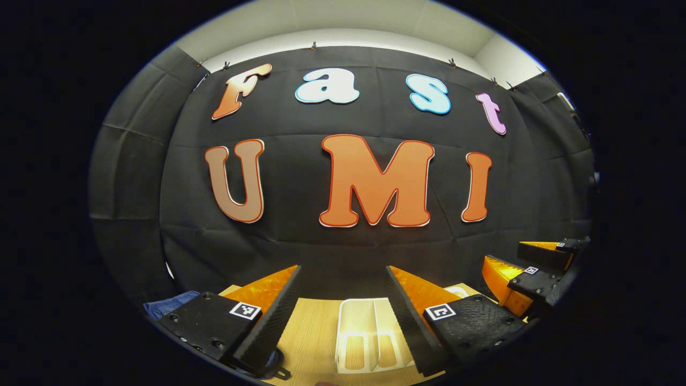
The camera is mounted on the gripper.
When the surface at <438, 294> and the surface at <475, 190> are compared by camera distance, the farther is the surface at <475, 190>.
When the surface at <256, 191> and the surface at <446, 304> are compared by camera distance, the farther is the surface at <256, 191>.
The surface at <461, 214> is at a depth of 47.8 cm.
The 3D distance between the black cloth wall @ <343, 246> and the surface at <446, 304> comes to 49.1 cm.
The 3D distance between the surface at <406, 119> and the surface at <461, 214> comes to 39.8 cm.
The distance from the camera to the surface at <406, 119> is 46.1 cm.
